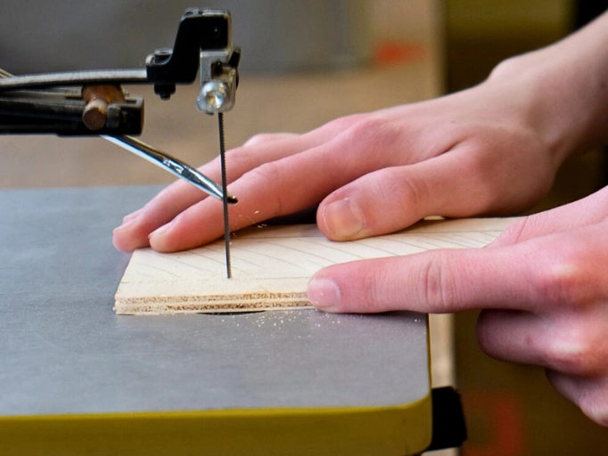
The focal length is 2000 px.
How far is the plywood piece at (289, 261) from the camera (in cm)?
77.2
